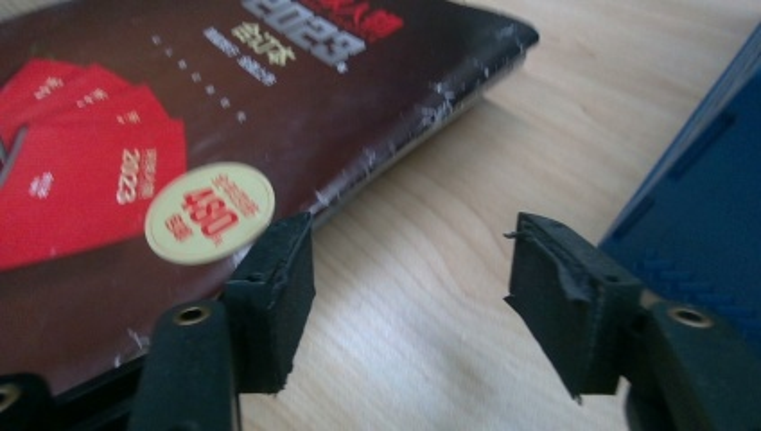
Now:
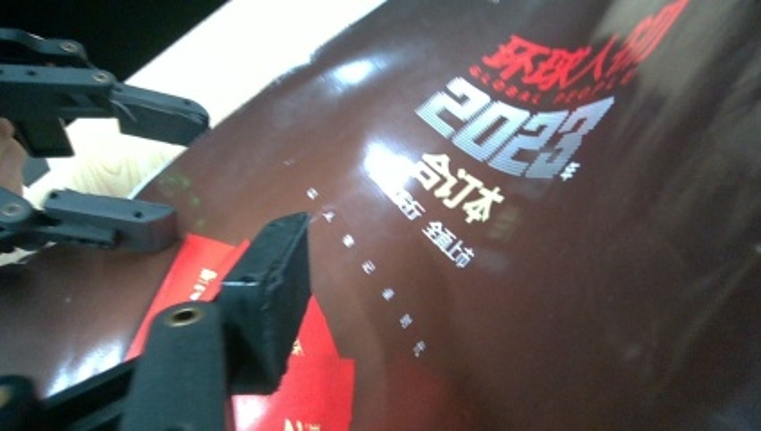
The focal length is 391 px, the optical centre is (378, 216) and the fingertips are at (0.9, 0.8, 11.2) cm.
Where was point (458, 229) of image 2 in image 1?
[264, 65]
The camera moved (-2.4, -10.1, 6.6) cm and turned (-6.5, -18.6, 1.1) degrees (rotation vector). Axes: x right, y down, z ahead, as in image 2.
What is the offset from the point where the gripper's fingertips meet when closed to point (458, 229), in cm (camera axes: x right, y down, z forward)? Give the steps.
In image 1: (264, 65)
Lens distortion: small
With the camera's turn undone = (264, 65) rotated by (6.5, 18.6, -1.1) degrees = (388, 20)
Shift in y = 20 - 229 = -209 px
Pixels from centre = 20 - 216 = -196 px
Depth = (focal length * move down - pixels from centre * move ahead) / shift = (391 * (-10.1) - (-196) * 6.6) / (-209) = (-3949.1 - (-1293.6)) / (-209) = -2655.5 / (-209) = 12.7 cm
Right of the camera = (x - centre x) * depth / focal length = (458 - 378) * 12.7 / 391 = 2.6 cm
Down from the camera = (y - centre y) * depth / focal length = (229 - 216) * 12.7 / 391 = 0.4 cm
From the fingertips = (right, down, depth) - fingertips = (2.6, 0.4, 12.7) - (0.9, 0.8, 11.2) = (1.7, -0.4, 1.5) cm
Between the fingers? no
